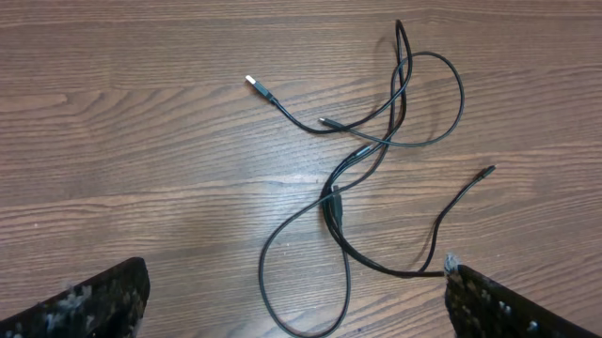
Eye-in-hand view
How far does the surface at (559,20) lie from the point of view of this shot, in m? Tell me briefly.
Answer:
The camera sees the surface at (559,20) at a depth of 0.487 m.
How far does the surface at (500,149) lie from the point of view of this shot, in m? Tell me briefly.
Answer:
The camera sees the surface at (500,149) at a depth of 0.435 m.
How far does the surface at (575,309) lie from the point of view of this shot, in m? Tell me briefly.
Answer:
The camera sees the surface at (575,309) at a depth of 0.418 m.
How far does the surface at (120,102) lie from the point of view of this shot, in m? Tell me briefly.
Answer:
The camera sees the surface at (120,102) at a depth of 0.359 m.
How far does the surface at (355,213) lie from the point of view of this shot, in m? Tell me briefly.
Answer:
The camera sees the surface at (355,213) at a depth of 0.387 m.
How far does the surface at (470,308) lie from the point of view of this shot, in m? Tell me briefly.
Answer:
The camera sees the surface at (470,308) at a depth of 0.082 m.
